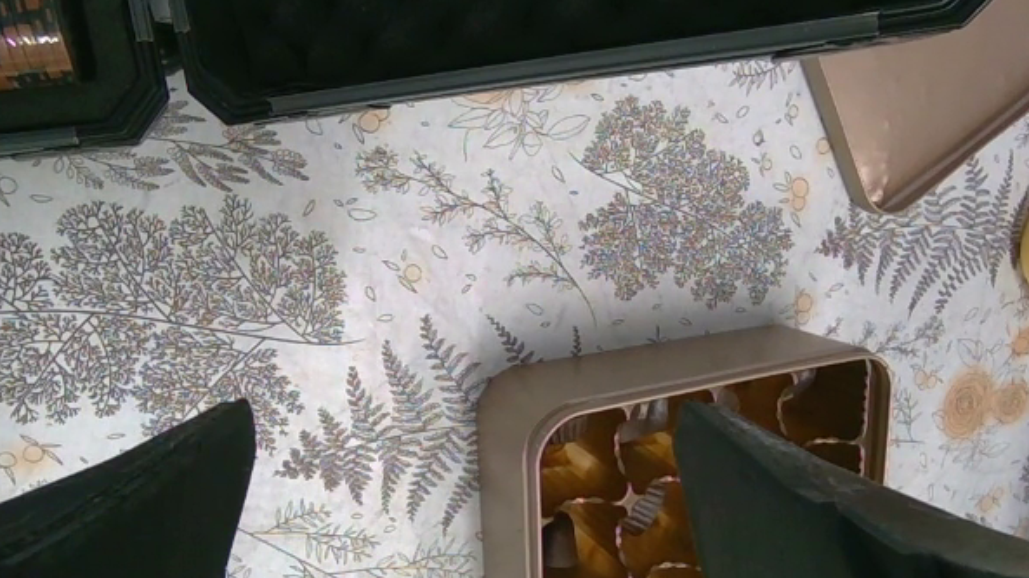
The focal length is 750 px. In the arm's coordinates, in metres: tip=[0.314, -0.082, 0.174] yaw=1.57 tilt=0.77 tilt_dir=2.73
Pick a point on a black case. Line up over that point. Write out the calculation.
Black case: pixel (328, 7)
Spot straight below the gripper: (324, 304)
Error right in the image: about -0.007 m
Error up in the image: about 0.098 m
Image right, in the arm's axes = (cos(yaw), sin(yaw)) = (cos(1.57), sin(1.57)) = (0.001, 1.000)
Image up, in the arm's axes = (-sin(yaw), cos(yaw)) = (-1.000, 0.001)
Move = error right * image right + error up * image up = -0.007 * (0.001, 1.000) + 0.098 * (-1.000, 0.001) = (-0.098, -0.007) m
Goal = tip + move = (0.314, -0.082) + (-0.098, -0.007) = (0.216, -0.089) m
Distance to move = sqrt((-0.098)^2 + (-0.007)^2) = 0.098 m
Lined up before the move (within 0.02 m)? 0.098 >= 0.02, so no
